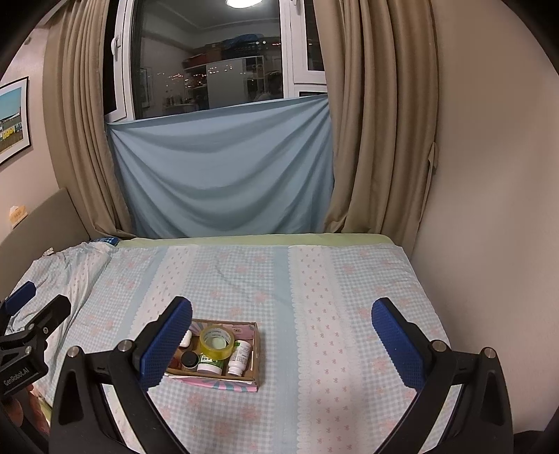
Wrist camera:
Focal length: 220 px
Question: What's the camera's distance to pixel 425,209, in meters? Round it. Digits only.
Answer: 0.88

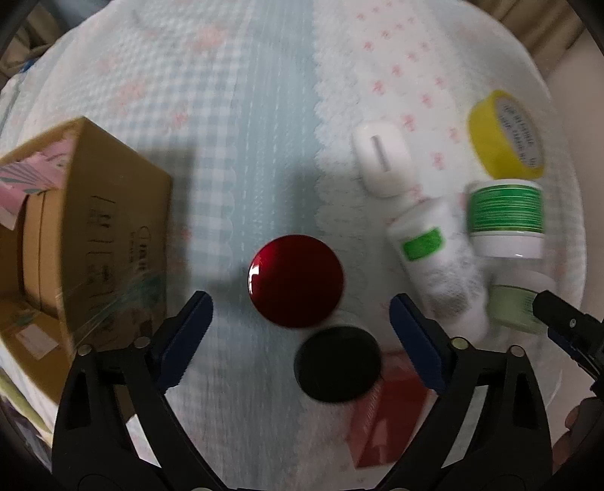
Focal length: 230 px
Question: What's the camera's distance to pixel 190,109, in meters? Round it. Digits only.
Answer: 0.16

